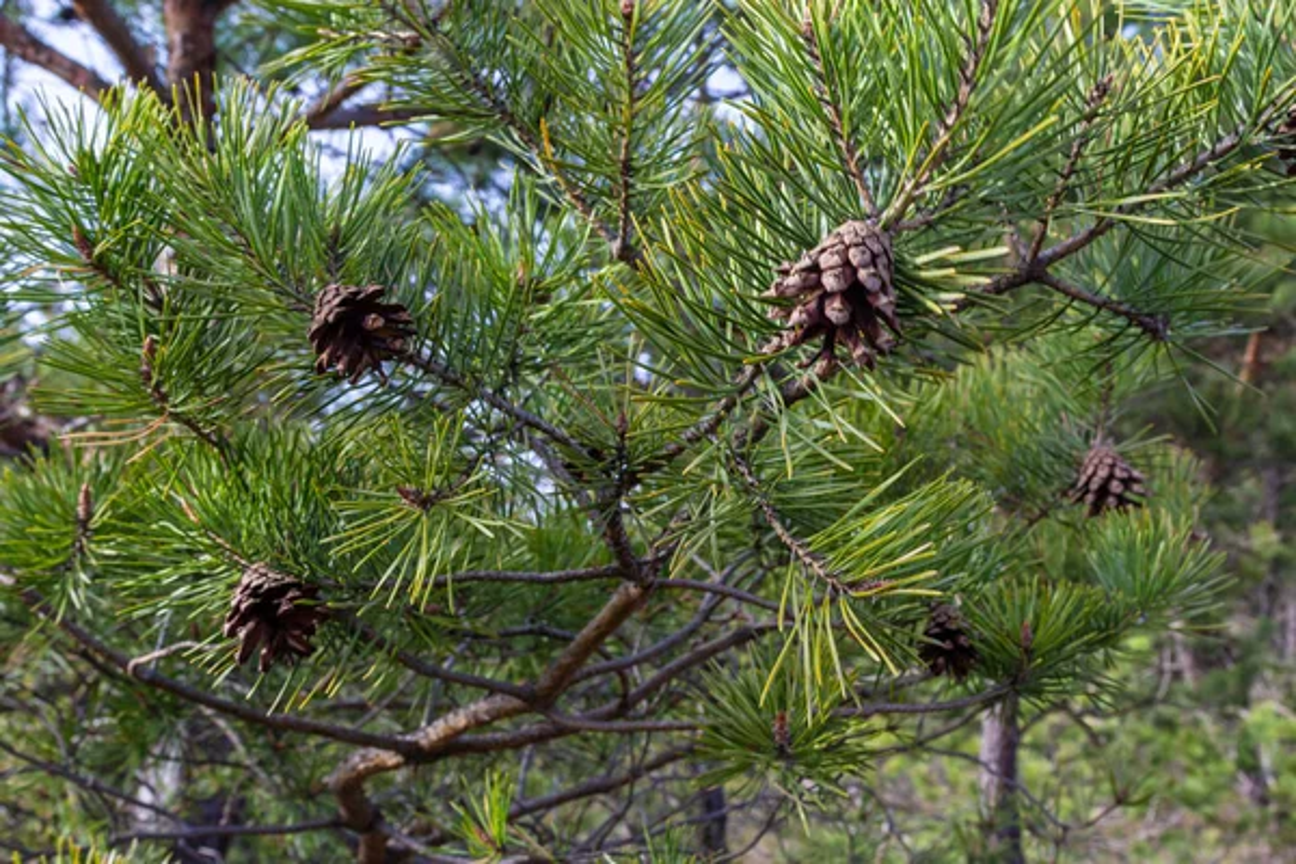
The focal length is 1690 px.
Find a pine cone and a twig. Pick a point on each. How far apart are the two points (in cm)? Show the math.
Pine cone: pixel (841, 297), depth ≈ 55.4 cm
Twig: pixel (837, 119), depth ≈ 59.6 cm
Gap in the image plane ≈ 6.6 cm
Depth gap = 59.6 − 55.4 = 4.2 cm
Distance = √(gap in the image plane² + depth gap²) = √(6.6² + 4.2²) = 7.8 cm
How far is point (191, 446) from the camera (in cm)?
78.1
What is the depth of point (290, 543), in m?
0.74
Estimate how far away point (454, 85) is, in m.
0.80
